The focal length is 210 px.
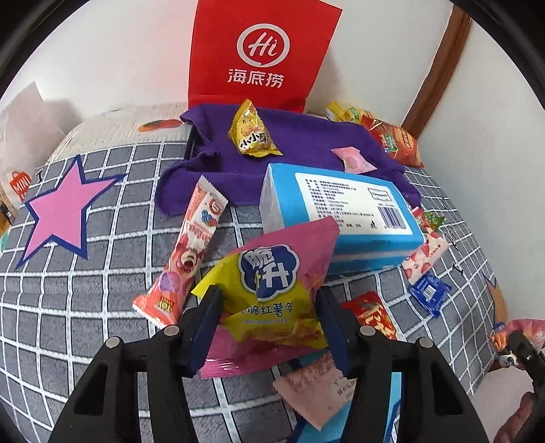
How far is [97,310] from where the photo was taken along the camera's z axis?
11.8 cm

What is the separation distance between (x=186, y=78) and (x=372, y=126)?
1.363 ft

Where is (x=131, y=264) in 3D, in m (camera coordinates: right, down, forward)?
(-0.119, 0.024, 0.150)

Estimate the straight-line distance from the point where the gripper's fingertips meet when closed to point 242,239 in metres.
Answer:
0.073

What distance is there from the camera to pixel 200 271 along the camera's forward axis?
0.164m

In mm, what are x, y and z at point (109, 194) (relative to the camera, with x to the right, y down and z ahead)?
(-184, -49, 185)

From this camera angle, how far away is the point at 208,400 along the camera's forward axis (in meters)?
0.104

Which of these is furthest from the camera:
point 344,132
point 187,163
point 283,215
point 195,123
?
point 344,132

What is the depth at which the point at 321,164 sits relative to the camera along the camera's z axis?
296mm

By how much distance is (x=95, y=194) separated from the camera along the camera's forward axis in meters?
0.180

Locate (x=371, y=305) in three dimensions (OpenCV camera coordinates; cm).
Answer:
(9.0, 6.1, 16.2)

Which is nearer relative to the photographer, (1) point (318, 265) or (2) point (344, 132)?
(1) point (318, 265)

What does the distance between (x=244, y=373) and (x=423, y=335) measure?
7.43 inches

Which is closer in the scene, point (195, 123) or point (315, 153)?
point (195, 123)

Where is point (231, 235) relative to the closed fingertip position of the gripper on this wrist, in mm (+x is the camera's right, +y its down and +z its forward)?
(-35, -36, 60)

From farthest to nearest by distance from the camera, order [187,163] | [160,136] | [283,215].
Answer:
[160,136]
[187,163]
[283,215]

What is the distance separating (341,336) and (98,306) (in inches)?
6.88

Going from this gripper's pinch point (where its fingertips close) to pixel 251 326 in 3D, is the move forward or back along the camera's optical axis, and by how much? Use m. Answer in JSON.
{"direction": "back", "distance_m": 0.027}

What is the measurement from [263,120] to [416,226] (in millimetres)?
286

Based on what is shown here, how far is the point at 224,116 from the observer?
0.298 metres

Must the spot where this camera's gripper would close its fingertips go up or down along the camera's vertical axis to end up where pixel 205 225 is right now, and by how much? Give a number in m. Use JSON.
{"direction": "up", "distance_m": 0.043}

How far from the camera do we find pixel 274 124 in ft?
1.067

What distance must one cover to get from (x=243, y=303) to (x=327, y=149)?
31.3 cm

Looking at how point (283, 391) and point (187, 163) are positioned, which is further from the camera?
point (187, 163)

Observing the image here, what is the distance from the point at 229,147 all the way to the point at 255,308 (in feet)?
0.784

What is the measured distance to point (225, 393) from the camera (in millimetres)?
110

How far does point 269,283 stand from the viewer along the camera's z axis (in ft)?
0.338
